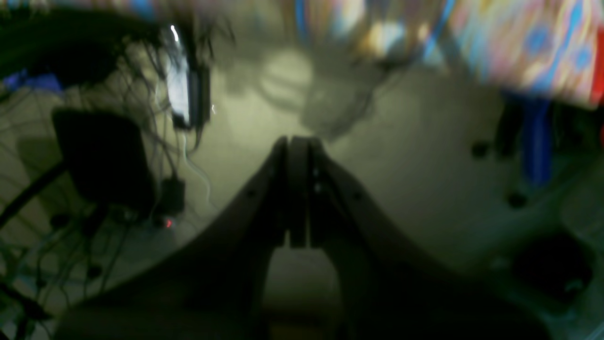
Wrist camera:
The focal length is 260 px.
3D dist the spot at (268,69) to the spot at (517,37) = 156 mm.
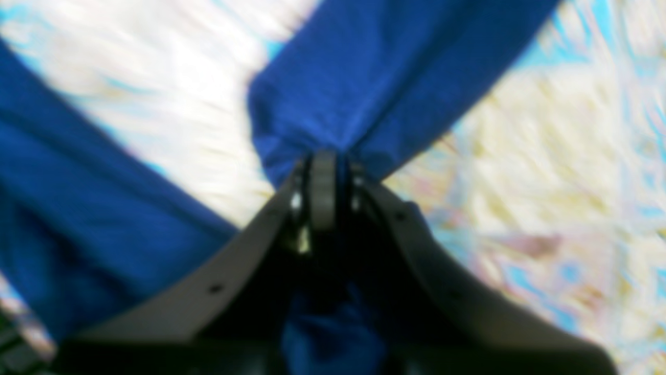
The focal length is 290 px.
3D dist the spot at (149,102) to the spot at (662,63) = 316 mm.
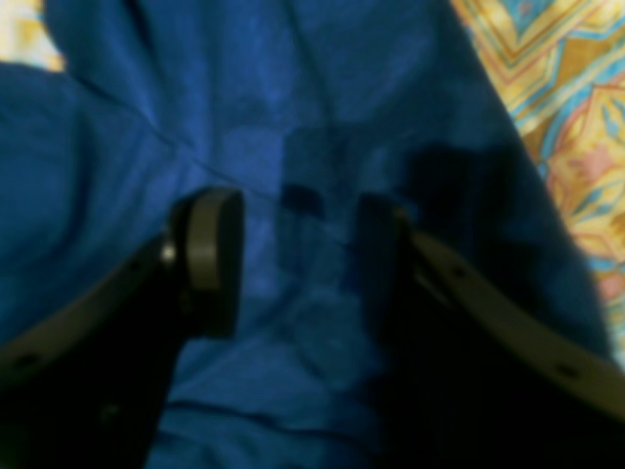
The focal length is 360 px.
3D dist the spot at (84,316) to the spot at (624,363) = 229 mm.
